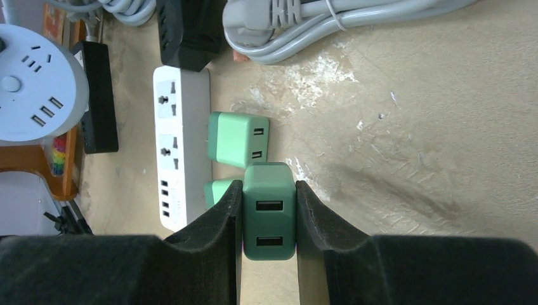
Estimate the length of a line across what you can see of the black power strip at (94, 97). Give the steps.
Actual size ≈ 15.5 cm
Opposite edges: (89, 42), (101, 153)
Apparent size = √((101 − 89)² + (153 − 42)²) = 112 px
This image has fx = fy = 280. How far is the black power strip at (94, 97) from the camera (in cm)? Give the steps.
Distance = focal length × actual size / apparent size = 280 × 15.5 / 112 = 38.8 cm
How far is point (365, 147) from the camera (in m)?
0.174
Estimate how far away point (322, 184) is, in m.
0.196
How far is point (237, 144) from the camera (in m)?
0.208
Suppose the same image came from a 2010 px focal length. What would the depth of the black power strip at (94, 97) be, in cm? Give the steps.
Distance = focal length × actual size / apparent size = 2010 × 15.5 / 112 = 278.2 cm
